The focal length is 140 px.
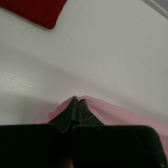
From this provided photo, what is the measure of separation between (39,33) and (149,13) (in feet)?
1.298

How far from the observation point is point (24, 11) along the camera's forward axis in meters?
0.293

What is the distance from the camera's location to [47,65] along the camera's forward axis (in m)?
0.324

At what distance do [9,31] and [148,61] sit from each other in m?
0.412

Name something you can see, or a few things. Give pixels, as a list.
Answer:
- light pink tee (130, 119)

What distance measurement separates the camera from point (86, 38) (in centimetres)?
37.3

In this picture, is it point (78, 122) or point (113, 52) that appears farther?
point (113, 52)

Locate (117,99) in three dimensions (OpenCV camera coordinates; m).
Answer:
(0.097, 0.046, 0.391)

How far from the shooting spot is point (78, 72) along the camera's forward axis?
353 millimetres

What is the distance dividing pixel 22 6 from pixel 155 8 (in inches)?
18.07

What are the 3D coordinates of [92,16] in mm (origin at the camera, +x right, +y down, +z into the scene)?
(24, -188, 386)

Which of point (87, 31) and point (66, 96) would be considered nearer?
point (66, 96)

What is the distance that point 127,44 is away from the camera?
0.428 metres

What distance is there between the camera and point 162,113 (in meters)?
0.461

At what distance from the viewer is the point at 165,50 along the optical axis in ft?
1.635

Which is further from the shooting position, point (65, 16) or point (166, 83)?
point (166, 83)

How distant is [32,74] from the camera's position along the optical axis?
0.309 meters

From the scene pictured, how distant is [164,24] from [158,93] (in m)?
0.259
